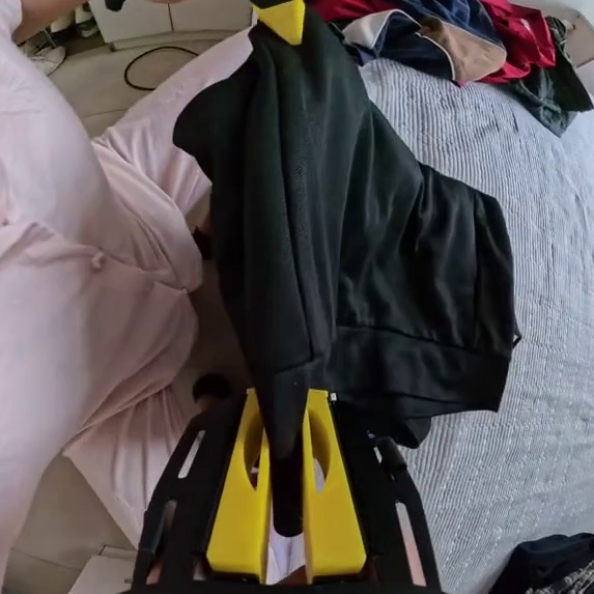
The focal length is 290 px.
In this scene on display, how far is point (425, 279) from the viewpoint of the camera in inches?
14.00

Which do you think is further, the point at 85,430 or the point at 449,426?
the point at 449,426

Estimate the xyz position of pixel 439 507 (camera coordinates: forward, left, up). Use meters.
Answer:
(0.348, -0.237, -0.317)

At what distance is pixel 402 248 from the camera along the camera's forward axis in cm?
36.1

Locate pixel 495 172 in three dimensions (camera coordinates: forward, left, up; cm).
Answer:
(43.9, -33.7, 24.2)

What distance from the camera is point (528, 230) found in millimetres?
441

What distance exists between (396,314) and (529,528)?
61.2 cm

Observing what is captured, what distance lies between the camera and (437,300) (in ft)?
1.168

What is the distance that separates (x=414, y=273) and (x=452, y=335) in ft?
0.314

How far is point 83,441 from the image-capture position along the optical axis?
0.269m

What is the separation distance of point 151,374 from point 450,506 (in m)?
0.511

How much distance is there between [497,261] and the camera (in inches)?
14.52

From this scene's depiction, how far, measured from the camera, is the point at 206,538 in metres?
0.048

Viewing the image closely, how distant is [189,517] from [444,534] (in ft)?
1.742

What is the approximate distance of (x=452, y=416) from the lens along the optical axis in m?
0.367

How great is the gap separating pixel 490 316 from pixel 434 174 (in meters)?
0.209

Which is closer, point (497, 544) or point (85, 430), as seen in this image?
point (85, 430)

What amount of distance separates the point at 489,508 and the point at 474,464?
0.419 feet

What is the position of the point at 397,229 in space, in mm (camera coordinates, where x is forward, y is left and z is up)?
(354, -122, 87)

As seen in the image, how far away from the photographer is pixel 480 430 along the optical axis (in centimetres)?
37.6
